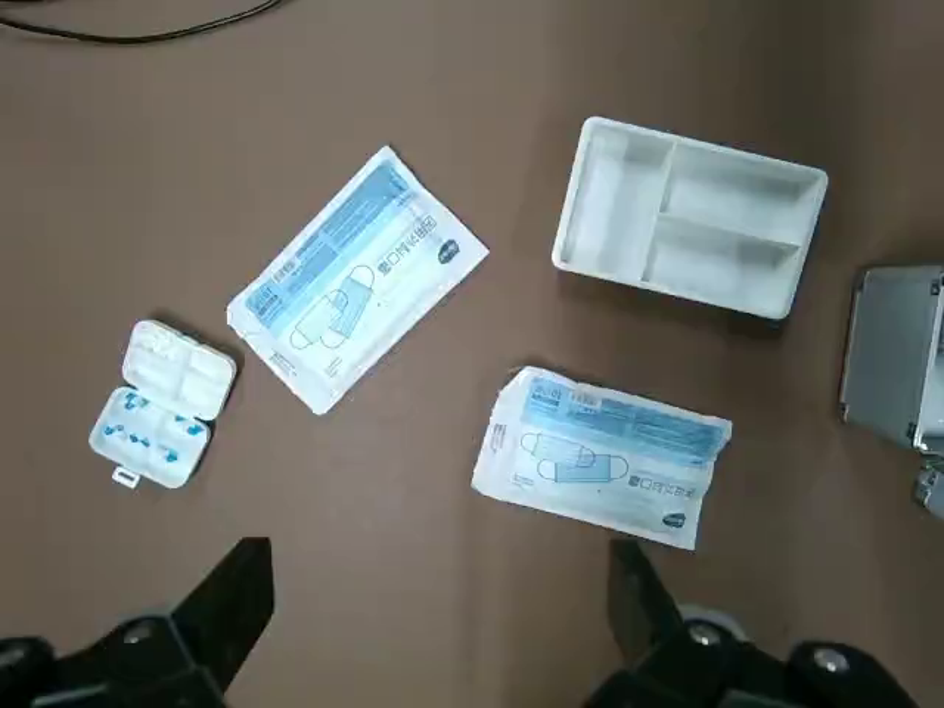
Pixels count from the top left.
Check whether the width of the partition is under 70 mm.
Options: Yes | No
No
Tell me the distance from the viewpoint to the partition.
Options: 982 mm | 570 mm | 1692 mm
570 mm
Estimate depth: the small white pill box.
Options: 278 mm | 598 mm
598 mm
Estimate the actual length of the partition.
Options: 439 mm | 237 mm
237 mm
